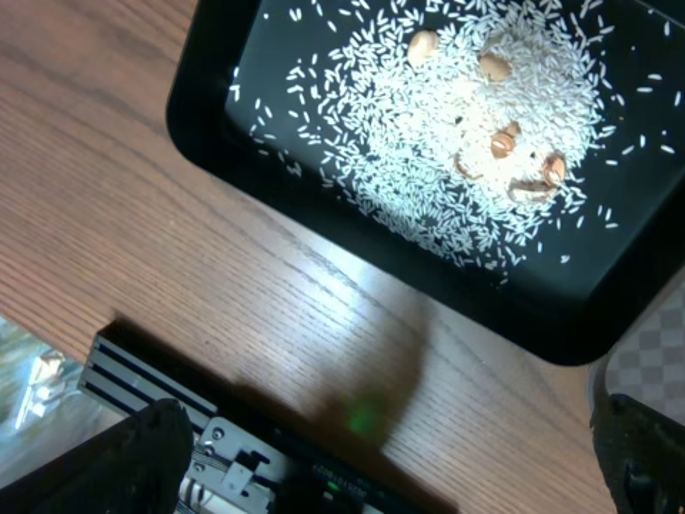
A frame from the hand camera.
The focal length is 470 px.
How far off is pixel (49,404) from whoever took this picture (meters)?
Looks like 1.292m.
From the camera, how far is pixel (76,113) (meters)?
That's 0.317m.
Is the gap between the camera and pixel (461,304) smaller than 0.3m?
yes
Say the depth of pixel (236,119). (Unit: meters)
Around 0.286m.
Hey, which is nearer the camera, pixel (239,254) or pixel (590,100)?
Pixel (590,100), I think.
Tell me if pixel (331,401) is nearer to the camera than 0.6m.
yes
